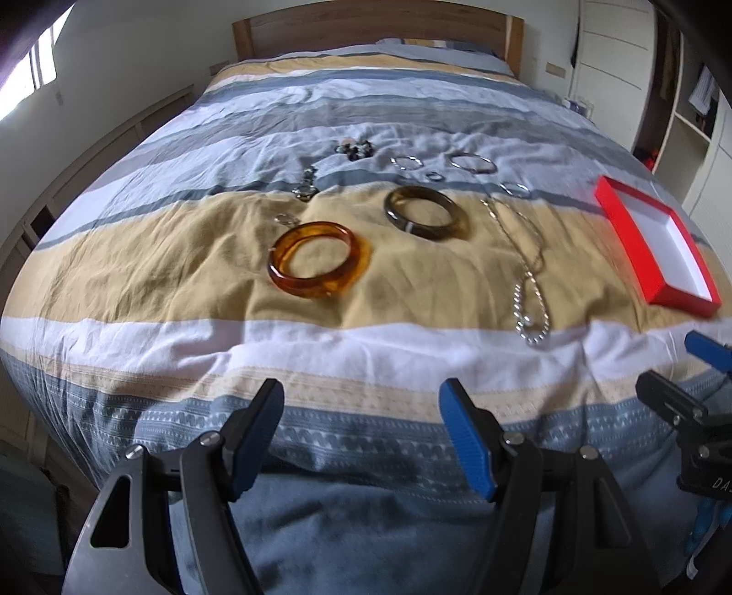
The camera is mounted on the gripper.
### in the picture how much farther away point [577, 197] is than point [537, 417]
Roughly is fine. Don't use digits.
fifteen centimetres

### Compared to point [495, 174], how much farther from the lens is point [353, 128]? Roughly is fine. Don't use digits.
eight centimetres

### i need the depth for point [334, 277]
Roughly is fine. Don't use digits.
twenty centimetres

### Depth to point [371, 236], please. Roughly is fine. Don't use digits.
twenty-three centimetres

